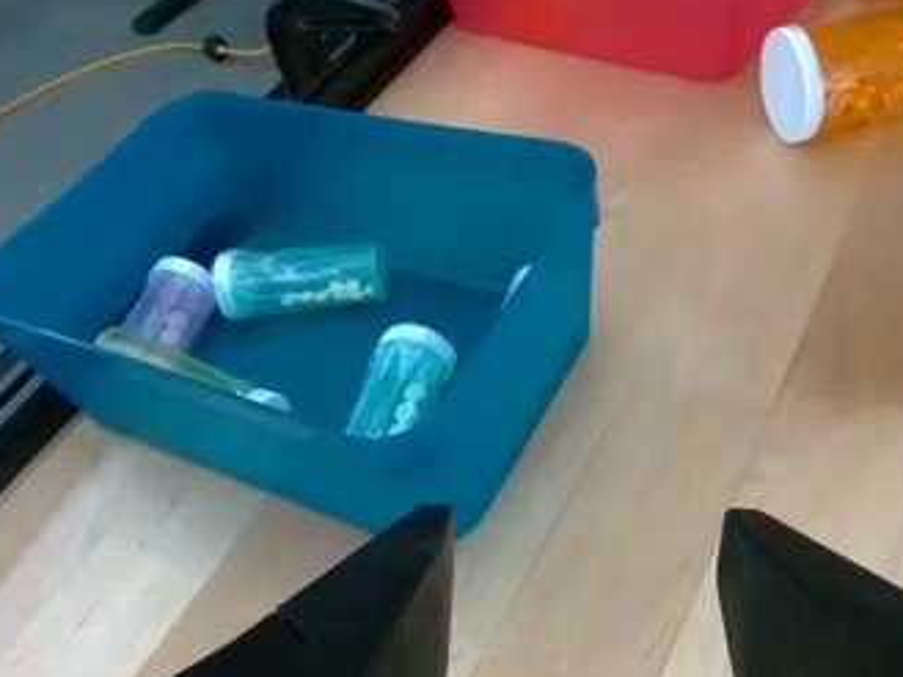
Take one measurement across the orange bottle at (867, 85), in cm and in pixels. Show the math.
Actual size ≈ 4.2 cm
Edges: (851, 18), (877, 123)
Size in pixels = sqrt((877 - 851)^2 + (123 - 18)^2) = 108 px
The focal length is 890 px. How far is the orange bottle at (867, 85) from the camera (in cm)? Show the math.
Depth = focal length * actual size / size in pixels = 890 * 4.2 / 108 = 34.6 cm
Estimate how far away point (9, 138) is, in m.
2.39
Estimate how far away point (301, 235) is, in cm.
37.2
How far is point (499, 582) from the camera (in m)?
0.27
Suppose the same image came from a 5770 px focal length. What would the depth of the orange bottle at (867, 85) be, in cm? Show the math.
Depth = focal length * actual size / size in pixels = 5770 * 4.2 / 108 = 224.4 cm
